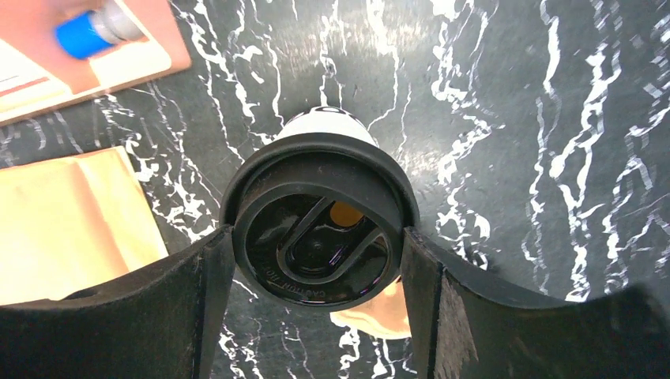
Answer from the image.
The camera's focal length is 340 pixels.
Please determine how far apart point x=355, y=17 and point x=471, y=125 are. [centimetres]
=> 13.8
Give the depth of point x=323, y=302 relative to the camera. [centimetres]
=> 15.7
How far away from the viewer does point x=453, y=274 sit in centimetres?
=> 9.0
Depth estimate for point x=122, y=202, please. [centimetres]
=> 29.9
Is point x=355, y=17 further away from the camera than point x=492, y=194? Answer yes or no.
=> no
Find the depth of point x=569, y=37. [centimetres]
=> 28.5
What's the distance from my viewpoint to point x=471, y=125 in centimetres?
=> 31.0
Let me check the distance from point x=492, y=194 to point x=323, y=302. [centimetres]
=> 24.4
